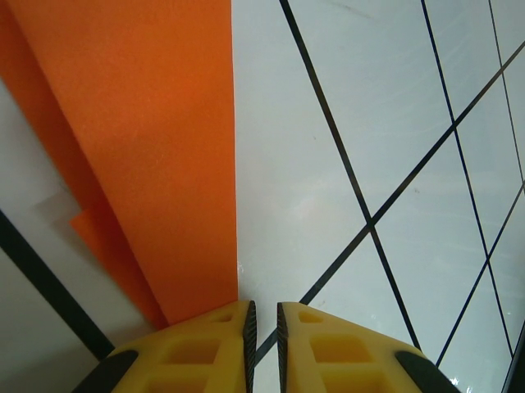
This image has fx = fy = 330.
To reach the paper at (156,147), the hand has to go left.
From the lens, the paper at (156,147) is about 7.5 cm away.
